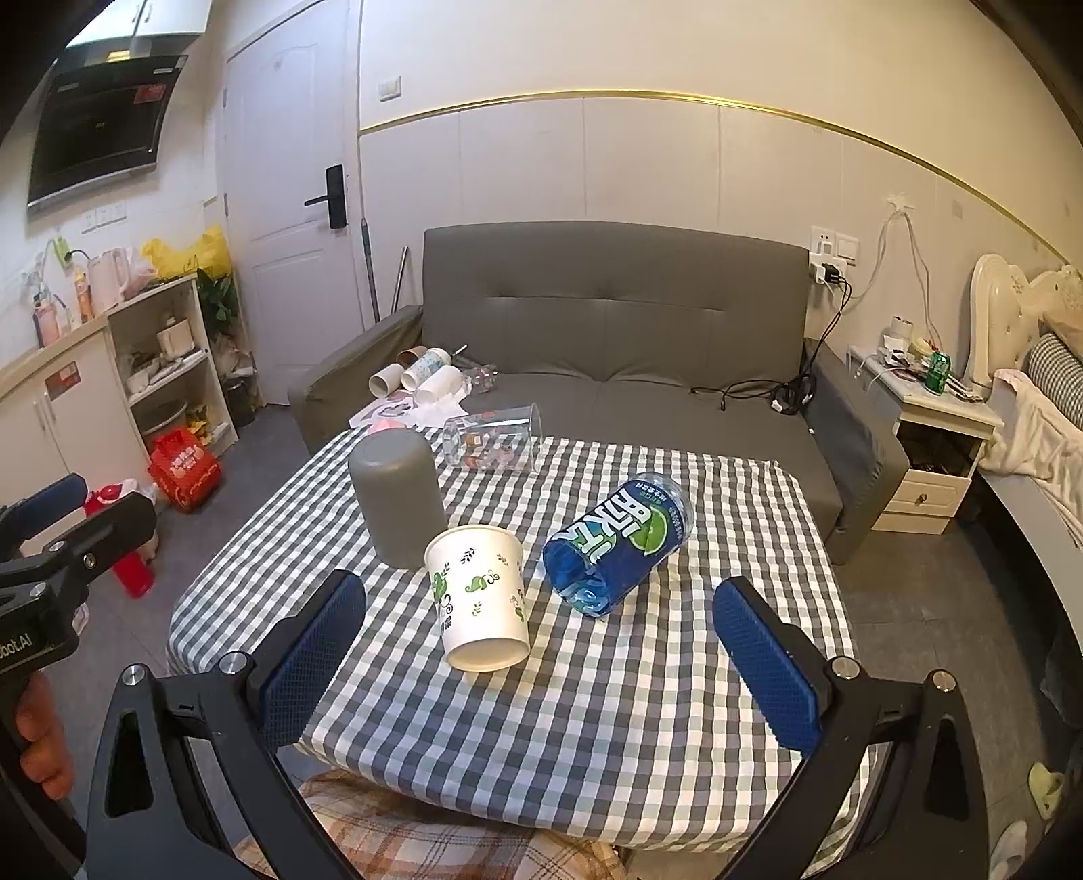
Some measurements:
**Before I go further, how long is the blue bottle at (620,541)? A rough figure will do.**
Around 12cm

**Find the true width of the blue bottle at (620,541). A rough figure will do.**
Around 6cm

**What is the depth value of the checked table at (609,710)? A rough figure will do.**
Around 22cm

